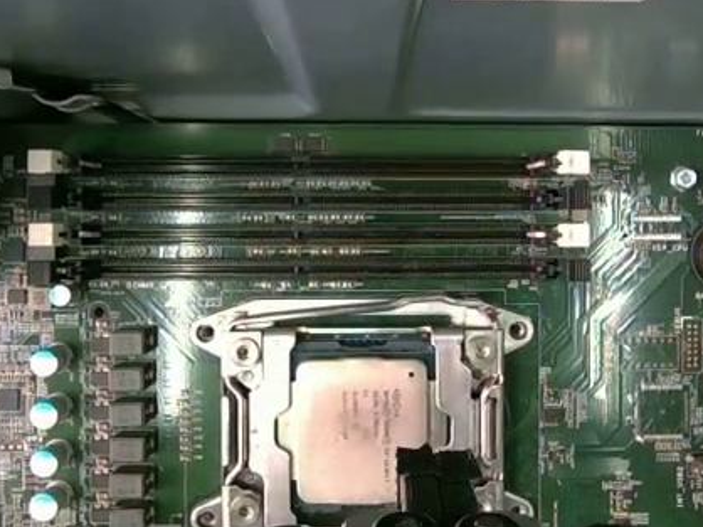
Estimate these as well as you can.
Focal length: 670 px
Input: Estimate the true distance between the spot at pixel (436, 420) and the spot at pixel (688, 448). Use centimetres. Digits only.
Output: 8.1
Input: Estimate the true distance between the cpu cover located at (246, 411) and the case wall located at (362, 10). Use centimetres. Digits only.
Output: 13.1
Input: Estimate the true distance between the spot at pixel (301, 472) and the spot at pixel (234, 308). Use centimetres. Digits only.
Output: 5.1
Input: Estimate the true distance between the spot at pixel (73, 66) and the spot at pixel (76, 519). Use centimetres. Digits only.
Output: 13.4
Input: So is the case wall located at (362, 10) further from the camera than 26 cm, would you say?
Output: No
Input: Please verify whether the lens is less than 44 cm from the cpu cover located at (246, 411).
Output: Yes
Input: What's the depth of the spot at pixel (234, 308) in this frame (centimetres)? Digits only.
Output: 20.3
Input: Tell me if the spot at pixel (73, 66) is farther away than the spot at pixel (436, 420).
Output: No
